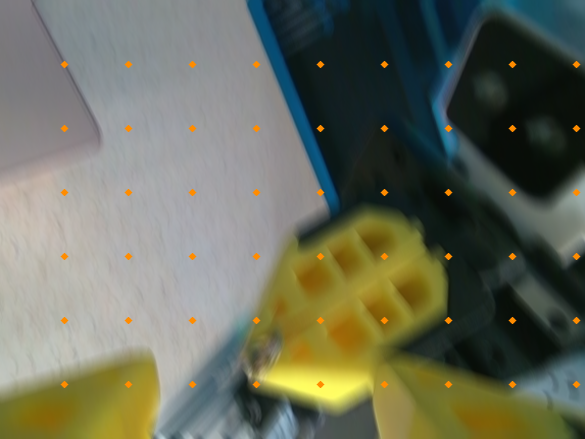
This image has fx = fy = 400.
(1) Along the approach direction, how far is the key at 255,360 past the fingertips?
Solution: About 16 millimeters along the axis.
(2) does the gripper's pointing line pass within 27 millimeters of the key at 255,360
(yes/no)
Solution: Yes
